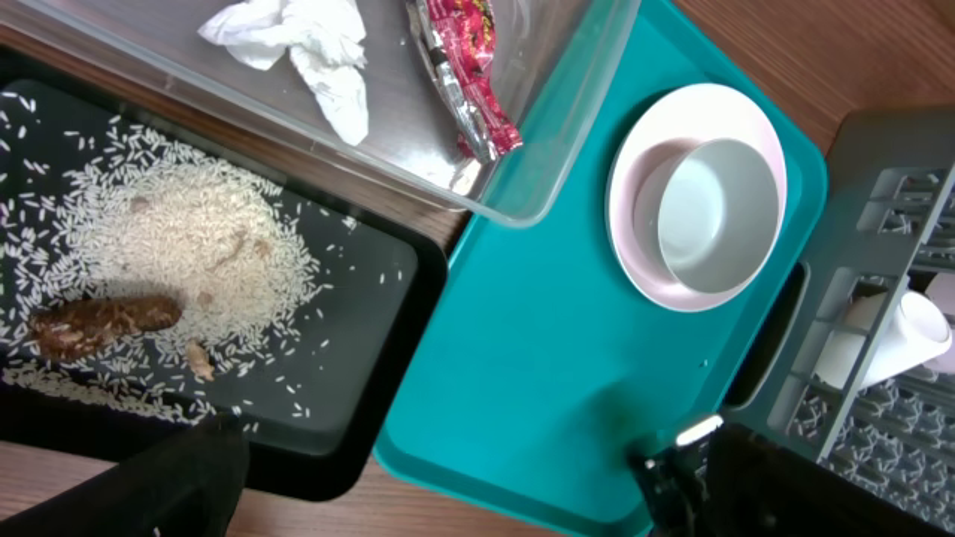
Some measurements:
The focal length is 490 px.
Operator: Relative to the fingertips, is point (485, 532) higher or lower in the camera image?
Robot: lower
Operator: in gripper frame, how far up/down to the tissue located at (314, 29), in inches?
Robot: 2.9 inches up
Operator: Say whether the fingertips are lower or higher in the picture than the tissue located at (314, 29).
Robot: lower
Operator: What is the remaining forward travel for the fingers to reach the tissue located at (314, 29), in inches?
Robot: 8.4 inches
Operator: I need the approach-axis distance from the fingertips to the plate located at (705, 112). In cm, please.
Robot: 34.1 centimeters
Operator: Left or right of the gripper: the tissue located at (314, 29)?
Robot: left
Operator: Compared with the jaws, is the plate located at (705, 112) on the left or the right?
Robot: right
